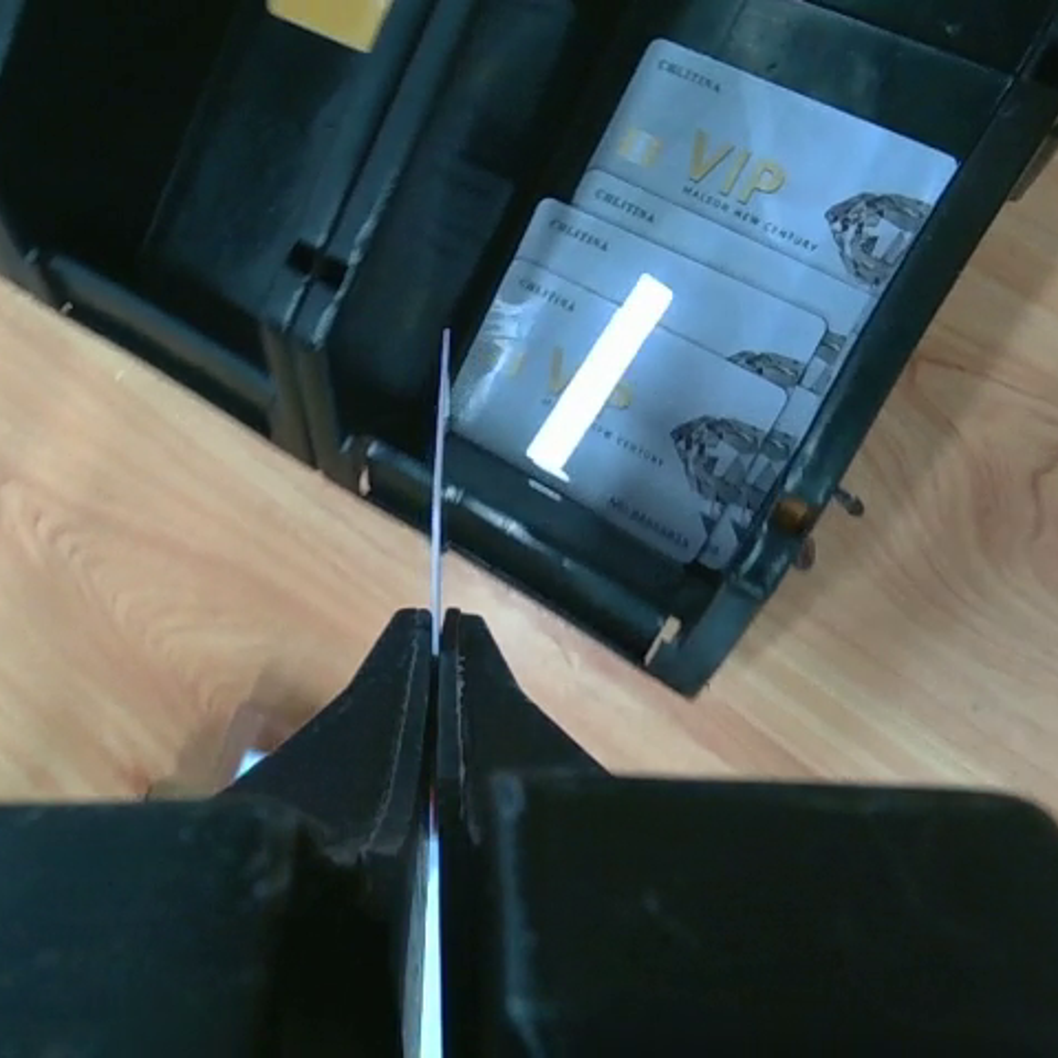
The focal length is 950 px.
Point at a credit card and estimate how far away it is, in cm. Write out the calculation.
Pixel: (737, 320)
Endpoints: (530, 227), (815, 356)
Size in the image = sqrt((815 - 530)^2 + (356 - 227)^2) = 313 px
True size: about 8.6 cm
Depth = focal length * true size / size in the image = 950 * 8.6 / 313 = 26.1 cm
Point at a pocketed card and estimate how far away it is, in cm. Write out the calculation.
Pixel: (783, 166)
Endpoints: (743, 232), (804, 98)
Size in the image = sqrt((804 - 743)^2 + (232 - 98)^2) = 147 px
True size: about 3.7 cm
Depth = focal length * true size / size in the image = 950 * 3.7 / 147 = 23.9 cm
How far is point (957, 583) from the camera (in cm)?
24.1
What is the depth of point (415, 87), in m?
0.203
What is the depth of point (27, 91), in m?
0.255
